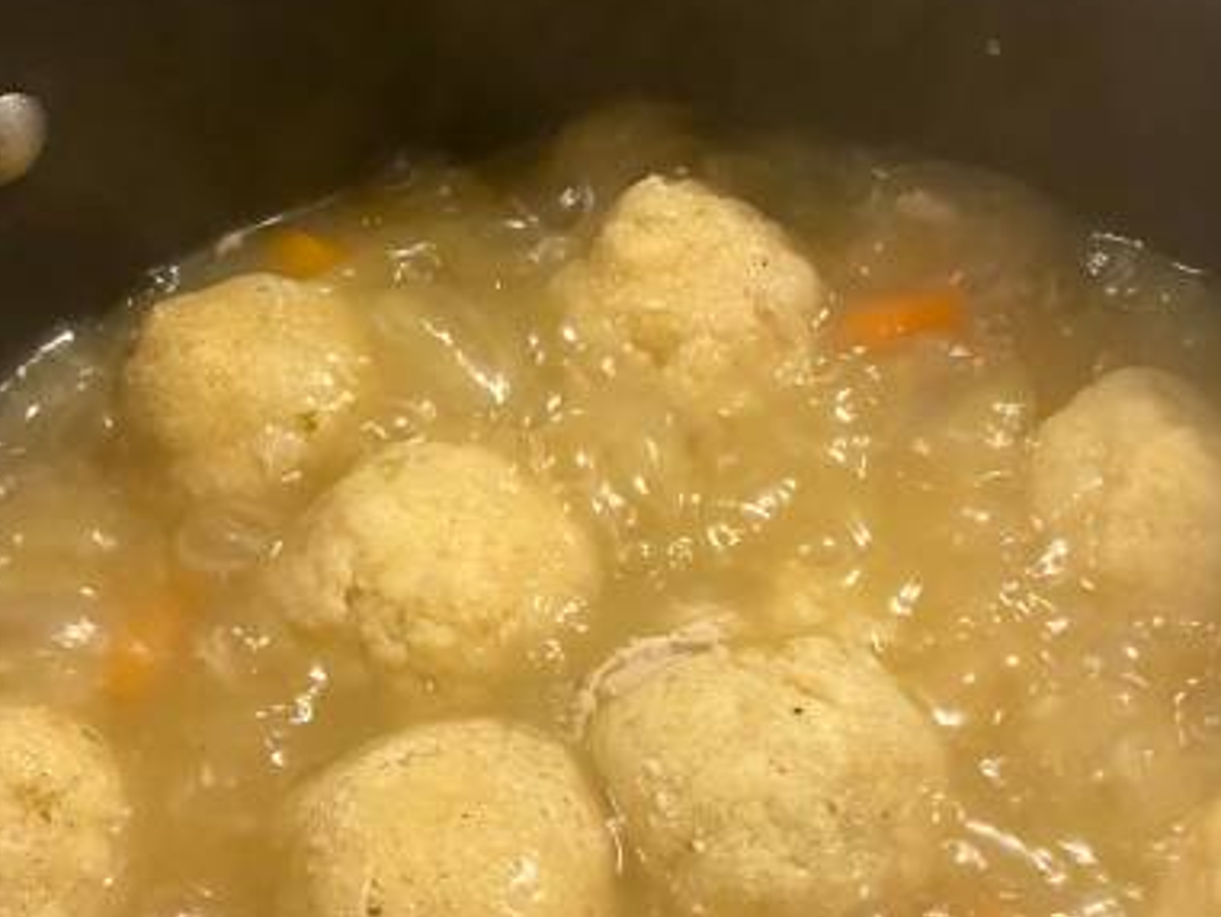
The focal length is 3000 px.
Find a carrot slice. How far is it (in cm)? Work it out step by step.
Pixel: (902, 319)
Edge pixels: (834, 331), (969, 306)
Size in pixels = √((969 − 834)² + (331 − 306)²) = 137 px
Real size ≈ 2.4 cm
Distance from the camera = focal length × real size ÷ size in pixels = 3000 × 2.4 ÷ 137 = 52.6 cm
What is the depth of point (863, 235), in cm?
53.7
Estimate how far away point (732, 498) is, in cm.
49.4
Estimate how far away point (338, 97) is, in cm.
52.5
